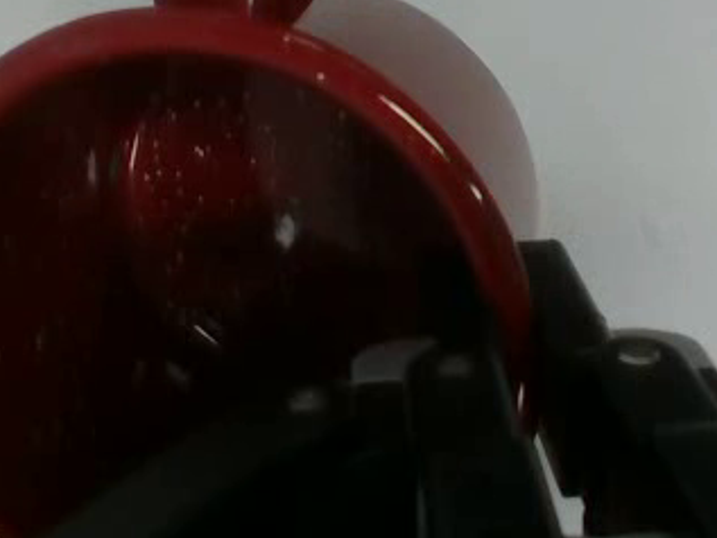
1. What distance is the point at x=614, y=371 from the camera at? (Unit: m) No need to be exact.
The camera is separated from the point at x=614, y=371 by 0.15 m.
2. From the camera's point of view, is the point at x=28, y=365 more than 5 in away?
yep
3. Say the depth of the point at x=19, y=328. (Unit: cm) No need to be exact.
The depth of the point at x=19, y=328 is 22 cm.
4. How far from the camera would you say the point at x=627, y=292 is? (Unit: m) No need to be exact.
The camera sees the point at x=627, y=292 at a depth of 0.30 m.
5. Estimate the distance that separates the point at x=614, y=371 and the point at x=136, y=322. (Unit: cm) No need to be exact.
Measured point to point, the point at x=614, y=371 and the point at x=136, y=322 are 11 cm apart.
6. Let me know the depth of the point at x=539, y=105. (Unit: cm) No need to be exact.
The point at x=539, y=105 lies at roughly 30 cm from the camera.
